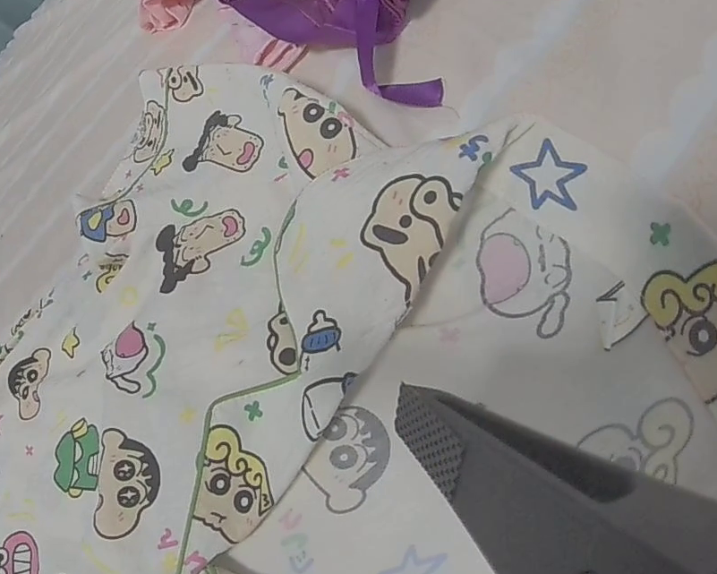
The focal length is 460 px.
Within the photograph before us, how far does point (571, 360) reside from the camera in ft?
0.53

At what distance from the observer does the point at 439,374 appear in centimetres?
18.0

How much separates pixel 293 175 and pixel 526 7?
5.69 inches

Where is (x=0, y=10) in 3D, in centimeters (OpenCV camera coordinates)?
(-98.3, -78.0, 88.9)

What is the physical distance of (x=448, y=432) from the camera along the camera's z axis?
92 mm

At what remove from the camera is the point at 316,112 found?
0.21 meters

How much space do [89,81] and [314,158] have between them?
1.263 feet

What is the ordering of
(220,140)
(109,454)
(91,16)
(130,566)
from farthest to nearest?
(91,16)
(220,140)
(109,454)
(130,566)

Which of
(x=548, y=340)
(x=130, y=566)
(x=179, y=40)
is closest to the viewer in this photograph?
(x=548, y=340)

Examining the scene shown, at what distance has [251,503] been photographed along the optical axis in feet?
0.61

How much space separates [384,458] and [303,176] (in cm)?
12.2

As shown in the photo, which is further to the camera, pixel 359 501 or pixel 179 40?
pixel 179 40

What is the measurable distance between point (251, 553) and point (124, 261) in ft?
0.61

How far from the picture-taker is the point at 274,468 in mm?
188

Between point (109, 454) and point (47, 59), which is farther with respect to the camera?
point (47, 59)

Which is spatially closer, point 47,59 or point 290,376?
point 290,376

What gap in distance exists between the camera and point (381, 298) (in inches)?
7.20

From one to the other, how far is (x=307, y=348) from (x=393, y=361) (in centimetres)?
3.6

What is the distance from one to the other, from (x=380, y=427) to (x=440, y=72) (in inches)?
6.48

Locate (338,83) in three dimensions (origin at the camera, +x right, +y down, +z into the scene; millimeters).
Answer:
(-6, -112, 250)

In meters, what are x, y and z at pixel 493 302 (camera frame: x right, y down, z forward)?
(0.049, 0.006, 0.178)

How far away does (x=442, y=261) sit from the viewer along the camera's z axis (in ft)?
0.62

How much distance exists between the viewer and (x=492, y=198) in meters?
0.19
